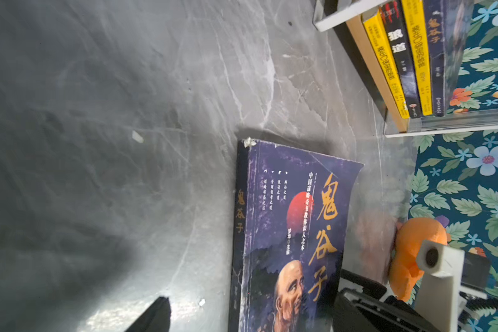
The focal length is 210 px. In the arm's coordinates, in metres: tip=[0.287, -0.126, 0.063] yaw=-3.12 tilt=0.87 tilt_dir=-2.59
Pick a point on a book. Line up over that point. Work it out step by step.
Book: at (290, 245)
Where the gripper would land: (189, 272)
Gap right in the picture ≈ 0.082 m
Gap up in the picture ≈ 0.000 m
Picture right, in the arm's axes = (cos(yaw), sin(yaw)) = (cos(-3.12), sin(-3.12)) = (-1.000, -0.022)
Picture up, in the arm's axes = (-sin(yaw), cos(yaw)) = (0.022, -1.000)
Move = gap right × picture right + gap up × picture up = 0.082 × (-1.000, -0.022) + 0.000 × (0.022, -1.000) = (-0.082, -0.002) m
Goal = tip + move = (0.287, -0.126) + (-0.082, -0.002) = (0.205, -0.128) m
Length of the move = √((-0.082)² + (-0.002)²) = 0.082 m
Lined up before moving (within 0.02 m)? 0.082 ≥ 0.02, so no
